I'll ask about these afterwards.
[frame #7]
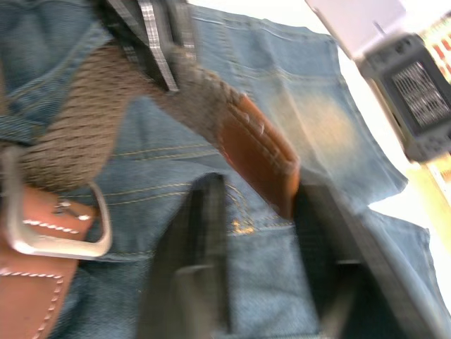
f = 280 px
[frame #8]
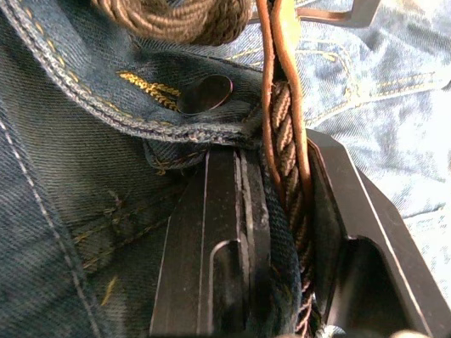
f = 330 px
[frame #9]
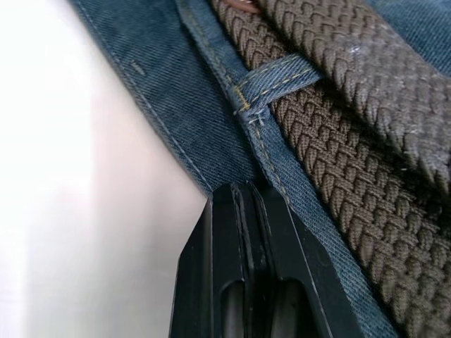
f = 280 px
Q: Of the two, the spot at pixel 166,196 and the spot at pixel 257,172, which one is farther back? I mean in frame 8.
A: the spot at pixel 166,196
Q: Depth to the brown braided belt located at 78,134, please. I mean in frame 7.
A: about 0.107 m
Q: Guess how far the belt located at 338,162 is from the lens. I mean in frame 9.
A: about 0.086 m
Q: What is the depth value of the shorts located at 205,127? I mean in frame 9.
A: about 0.101 m
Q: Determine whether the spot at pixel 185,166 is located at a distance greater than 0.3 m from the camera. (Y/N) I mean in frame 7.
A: N
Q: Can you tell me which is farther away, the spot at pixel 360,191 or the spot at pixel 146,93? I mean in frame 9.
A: the spot at pixel 146,93
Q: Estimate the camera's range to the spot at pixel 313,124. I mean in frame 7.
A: about 0.340 m
